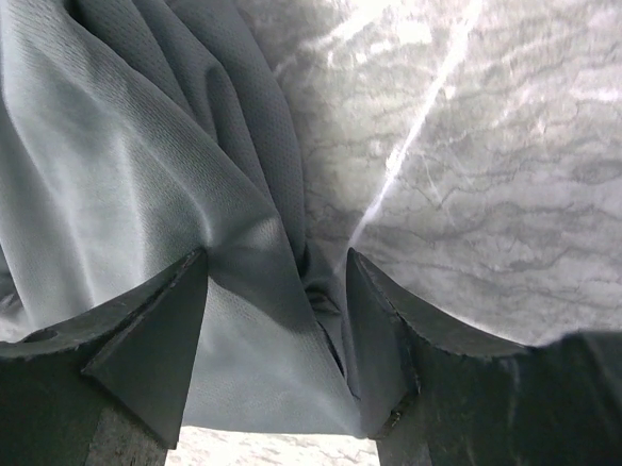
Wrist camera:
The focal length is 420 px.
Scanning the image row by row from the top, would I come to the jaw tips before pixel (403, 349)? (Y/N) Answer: Y.
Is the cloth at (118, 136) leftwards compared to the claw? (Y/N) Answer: Y.
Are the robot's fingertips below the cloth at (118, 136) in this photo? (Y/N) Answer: Y.
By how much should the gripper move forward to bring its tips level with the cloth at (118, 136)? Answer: 22 millimetres.
